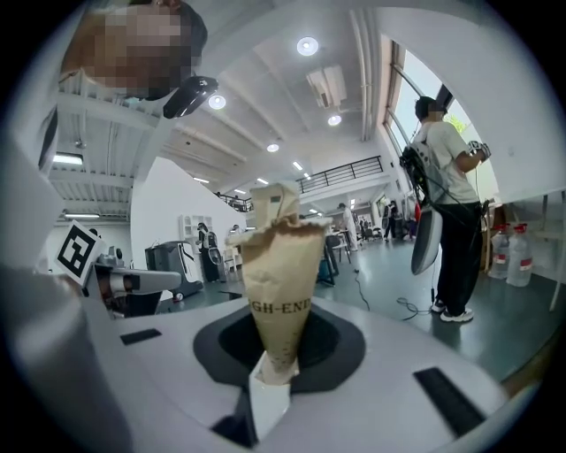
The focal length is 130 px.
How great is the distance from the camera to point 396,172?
12.777 feet

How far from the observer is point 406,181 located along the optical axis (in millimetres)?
3637

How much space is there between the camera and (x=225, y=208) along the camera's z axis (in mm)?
4833

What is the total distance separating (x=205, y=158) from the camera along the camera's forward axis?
21.029ft

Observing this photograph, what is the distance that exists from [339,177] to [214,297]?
6.464 metres

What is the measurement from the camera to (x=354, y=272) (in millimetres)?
2146

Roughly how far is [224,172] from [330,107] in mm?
7139

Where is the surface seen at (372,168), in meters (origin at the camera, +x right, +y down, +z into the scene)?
(3.989, -2.669, 5.185)

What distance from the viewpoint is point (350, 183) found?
544.9 centimetres

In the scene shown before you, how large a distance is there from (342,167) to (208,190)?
5846mm

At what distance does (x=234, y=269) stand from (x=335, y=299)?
3732 millimetres

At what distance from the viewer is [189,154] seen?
18.566ft

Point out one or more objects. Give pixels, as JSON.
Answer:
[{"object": "brown paper wrapper", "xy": [276, 275]}]

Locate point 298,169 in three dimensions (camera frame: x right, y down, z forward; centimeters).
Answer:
(81.6, -360.7, 796.3)

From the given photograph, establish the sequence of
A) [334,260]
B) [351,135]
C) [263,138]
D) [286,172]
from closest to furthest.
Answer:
[334,260]
[351,135]
[263,138]
[286,172]

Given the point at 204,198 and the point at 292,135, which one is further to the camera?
the point at 292,135

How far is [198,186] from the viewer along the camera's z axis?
3950 millimetres

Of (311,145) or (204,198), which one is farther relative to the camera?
(311,145)
